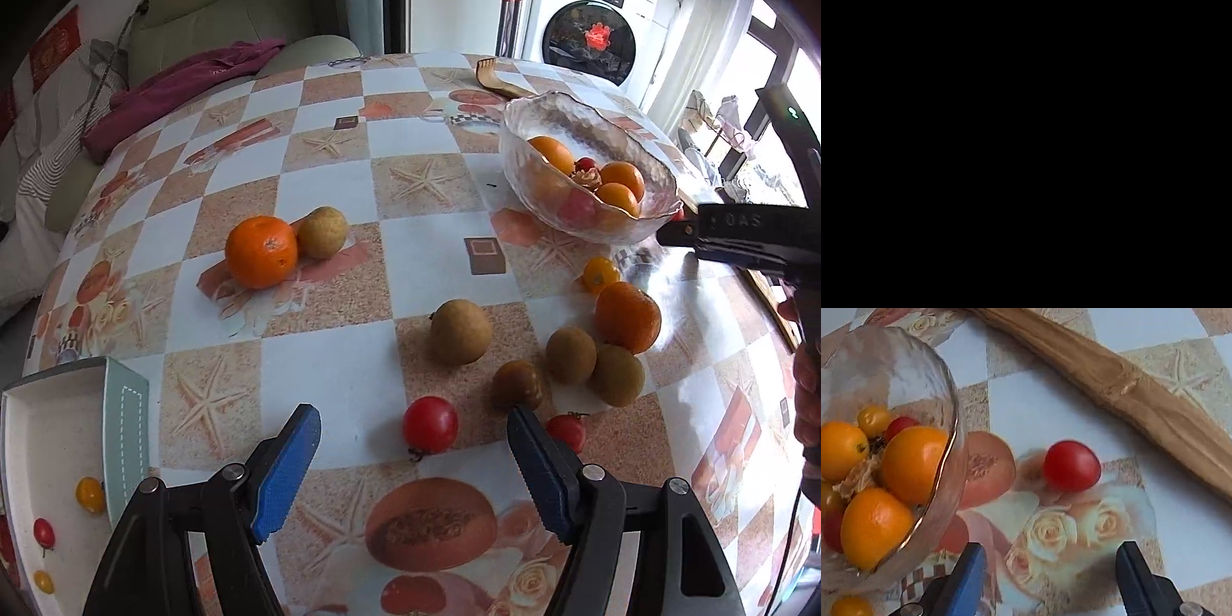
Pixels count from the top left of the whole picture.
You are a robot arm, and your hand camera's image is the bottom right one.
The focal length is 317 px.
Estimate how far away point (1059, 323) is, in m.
0.180
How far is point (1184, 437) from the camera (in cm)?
13.0
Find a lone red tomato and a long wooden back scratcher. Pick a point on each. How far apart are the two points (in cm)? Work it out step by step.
Lone red tomato: at (1072, 466), depth ≈ 12.6 cm
Long wooden back scratcher: at (1140, 408), depth ≈ 13.8 cm
Difference across the image ≈ 4.2 cm
Depth difference = 13.8 − 12.6 = 1.2 cm
Straight-line distance = √(difference across the image² + depth difference²) = √(4.2² + 1.2²) = 4.4 cm
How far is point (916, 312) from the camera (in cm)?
21.1
